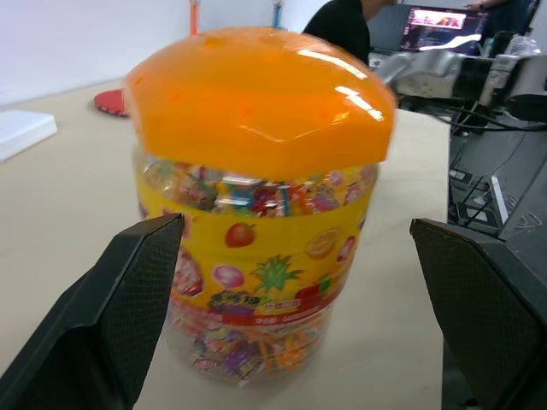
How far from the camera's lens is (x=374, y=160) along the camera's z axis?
0.402 ft

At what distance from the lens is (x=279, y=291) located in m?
0.136

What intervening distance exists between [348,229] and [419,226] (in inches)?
1.45

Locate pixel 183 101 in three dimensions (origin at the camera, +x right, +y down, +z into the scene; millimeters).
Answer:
(-27, -31, 101)

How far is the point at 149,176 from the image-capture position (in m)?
0.124

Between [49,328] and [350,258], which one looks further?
[350,258]

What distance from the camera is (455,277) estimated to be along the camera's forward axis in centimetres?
7.9

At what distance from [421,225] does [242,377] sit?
5.72 inches

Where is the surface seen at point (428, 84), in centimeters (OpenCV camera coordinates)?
(18.6, -14.6, 39.9)

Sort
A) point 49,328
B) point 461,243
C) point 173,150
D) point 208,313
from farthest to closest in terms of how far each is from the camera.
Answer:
point 208,313, point 173,150, point 461,243, point 49,328

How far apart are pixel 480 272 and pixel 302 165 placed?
0.183ft

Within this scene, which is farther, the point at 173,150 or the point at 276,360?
the point at 276,360

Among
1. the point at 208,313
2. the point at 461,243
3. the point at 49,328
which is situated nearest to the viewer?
the point at 49,328

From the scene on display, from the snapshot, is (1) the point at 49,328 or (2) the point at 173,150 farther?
(2) the point at 173,150

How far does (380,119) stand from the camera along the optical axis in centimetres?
11.4

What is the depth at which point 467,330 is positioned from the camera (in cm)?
7.3

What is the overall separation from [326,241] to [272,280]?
0.026 meters

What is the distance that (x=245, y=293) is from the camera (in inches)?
5.33

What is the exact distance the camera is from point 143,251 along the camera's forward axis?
71 mm

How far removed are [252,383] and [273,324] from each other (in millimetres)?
76

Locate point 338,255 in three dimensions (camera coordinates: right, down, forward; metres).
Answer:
(0.027, 0.021, 0.142)

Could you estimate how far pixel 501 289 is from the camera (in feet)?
0.210
